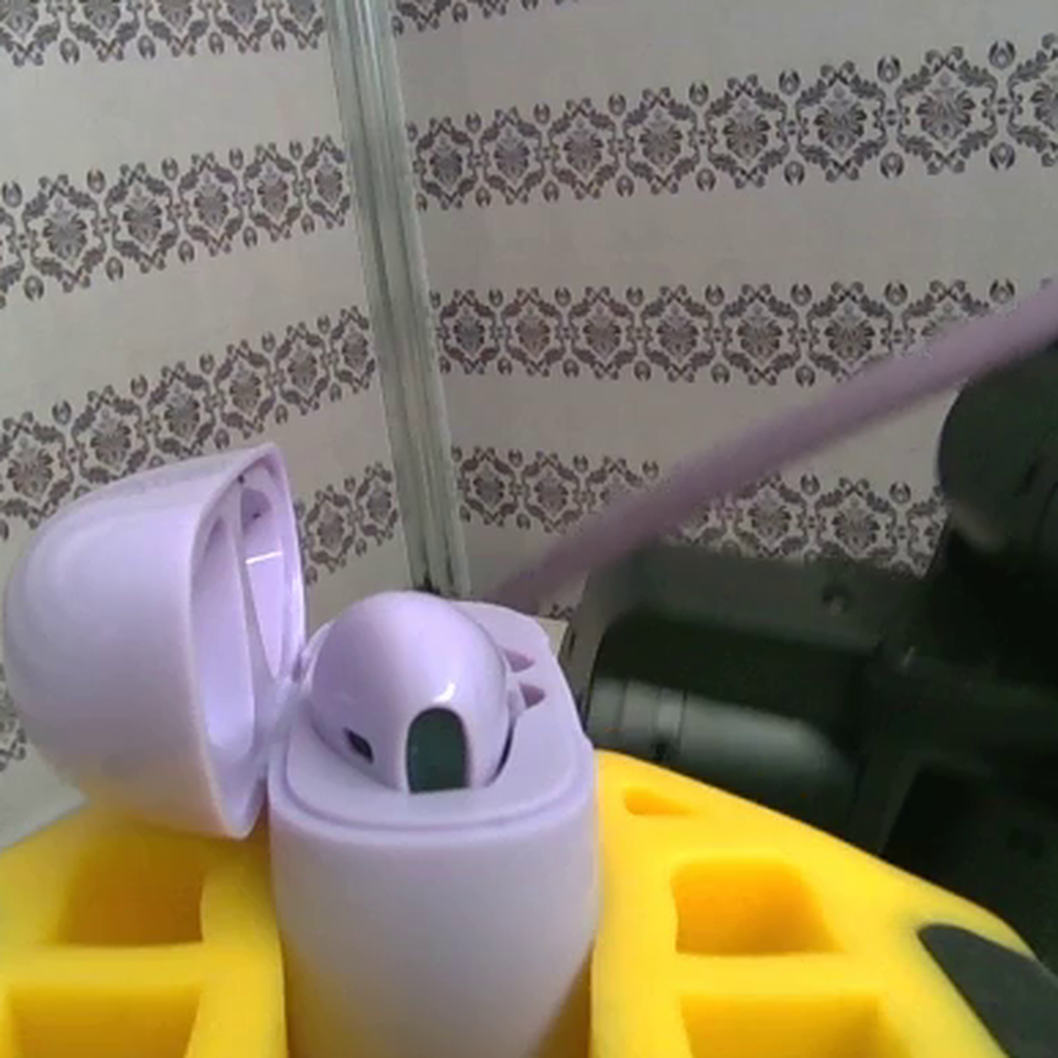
* **width of the lilac earbud:** 14 millimeters
* **estimated depth of the lilac earbud:** 68 millimeters
